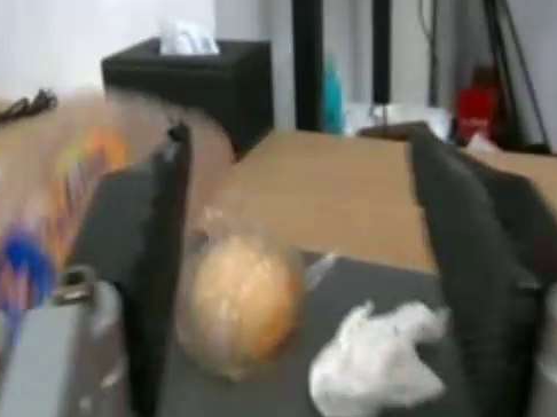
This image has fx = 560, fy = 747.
(1) Measure the small beige knotted bag at pixel (242, 301) to pixel (236, 107), straight line. Tell me briefly.
Solution: ~12.7 inches
(2) Measure pixel (390, 221) to pixel (242, 355), straight line. Tell me briefly.
Solution: ~9.2 inches
(3) Measure pixel (376, 120) to pixel (88, 6), straight line. Tell me briefly.
Solution: ~23.1 inches
(4) Measure pixel (139, 49) to pixel (540, 54), straight line. Tell me briefly.
Solution: ~93.3 inches
(5) the depth at the small beige knotted bag at pixel (242, 301)? Tell me briefly.
Solution: 15.3 inches or so.
(6) is pixel (88, 6) more distant from the lens than pixel (242, 355)
Yes or no?
Solution: Yes.
(7) Is it more than 20 inches from the camera to pixel (236, 107)? Yes or no?
Solution: Yes.
(8) Which has the larger distance to the camera, pixel (376, 120) or pixel (540, 54)? Answer in a sentence.
Solution: Pixel (540, 54) is farther.
